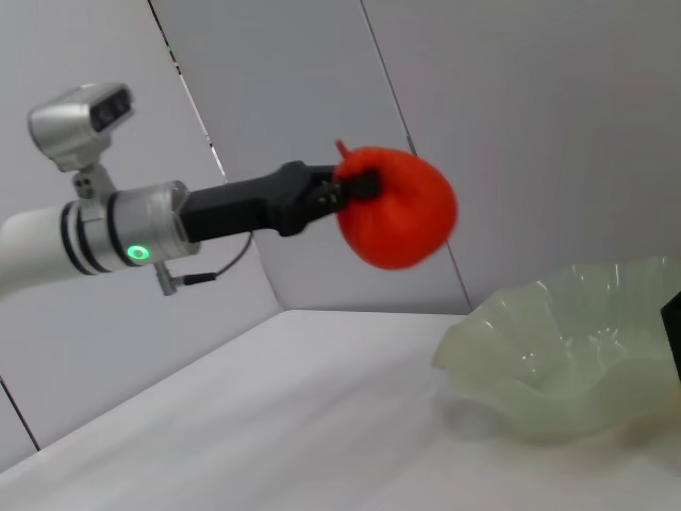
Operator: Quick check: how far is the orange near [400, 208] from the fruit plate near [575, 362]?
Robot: approximately 20 cm
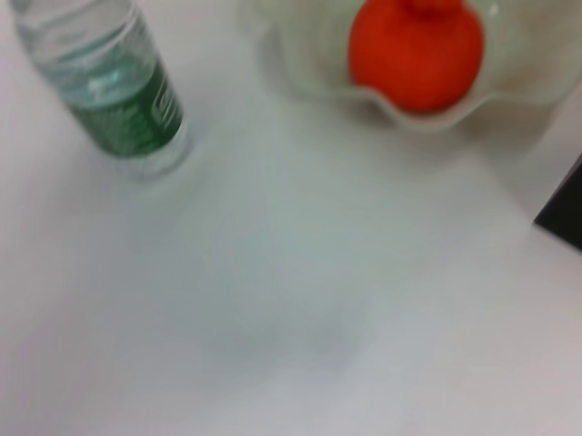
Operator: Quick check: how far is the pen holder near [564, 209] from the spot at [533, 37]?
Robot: approximately 13 cm
